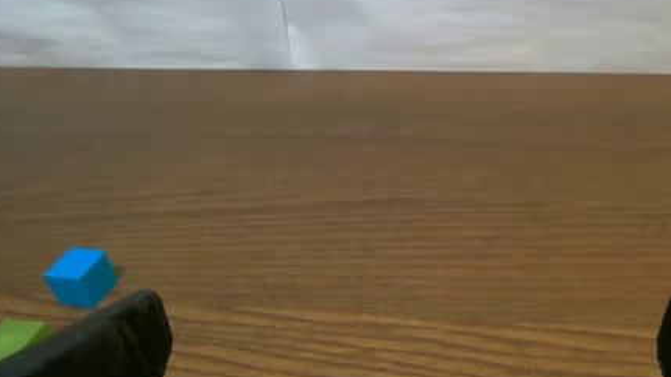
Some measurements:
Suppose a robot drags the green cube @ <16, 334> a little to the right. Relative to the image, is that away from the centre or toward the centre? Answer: Toward the centre
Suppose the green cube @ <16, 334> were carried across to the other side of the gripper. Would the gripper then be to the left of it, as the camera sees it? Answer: Yes
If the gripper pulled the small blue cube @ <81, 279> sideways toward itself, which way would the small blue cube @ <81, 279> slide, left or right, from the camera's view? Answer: Right
